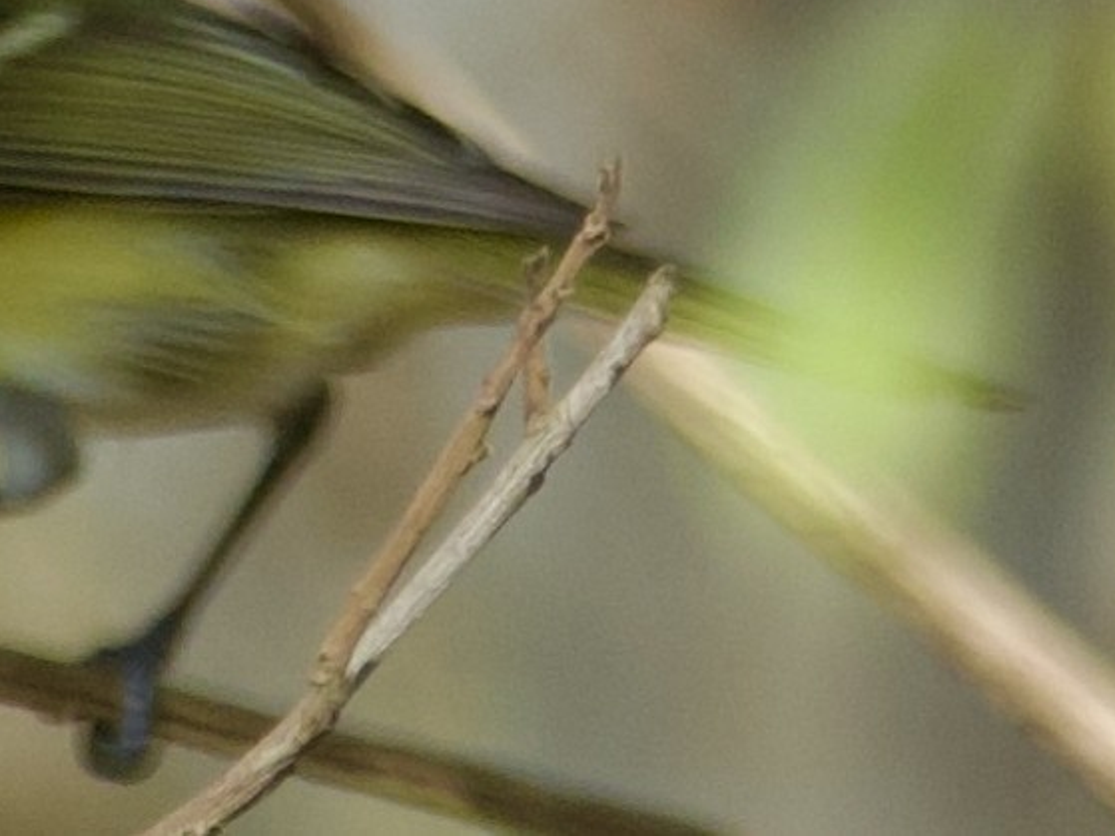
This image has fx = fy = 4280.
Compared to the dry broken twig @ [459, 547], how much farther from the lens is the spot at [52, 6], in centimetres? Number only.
9.3
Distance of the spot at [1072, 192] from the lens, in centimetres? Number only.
36.8
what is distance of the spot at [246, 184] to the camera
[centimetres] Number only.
29.5
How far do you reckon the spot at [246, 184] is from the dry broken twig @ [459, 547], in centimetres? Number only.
6.6
